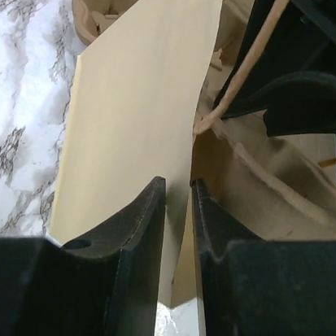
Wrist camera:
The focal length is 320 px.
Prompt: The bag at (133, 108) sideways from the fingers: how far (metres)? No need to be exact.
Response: The lateral move that lines the hand up with the bag at (133, 108) is 0.03 m to the left.

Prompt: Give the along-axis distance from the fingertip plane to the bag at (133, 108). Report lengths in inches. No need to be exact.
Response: Along the tool axis, the bag at (133, 108) sits beyond the tool tip by 2 in.

